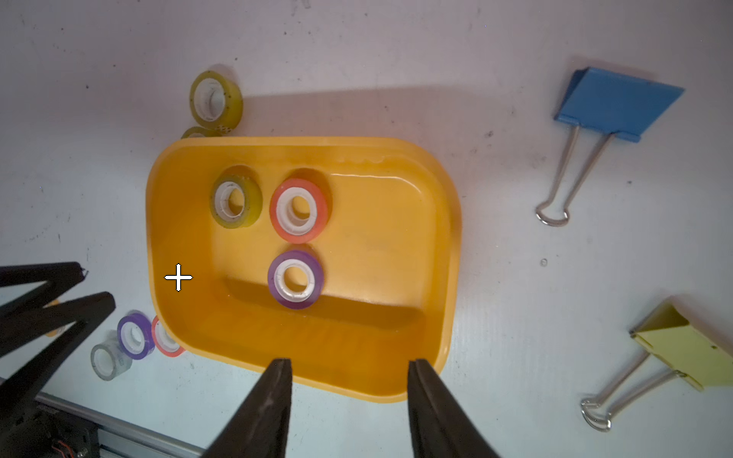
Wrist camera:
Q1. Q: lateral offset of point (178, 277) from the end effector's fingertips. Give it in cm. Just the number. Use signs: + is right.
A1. -16.9

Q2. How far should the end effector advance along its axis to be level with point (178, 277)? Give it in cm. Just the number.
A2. 13.3

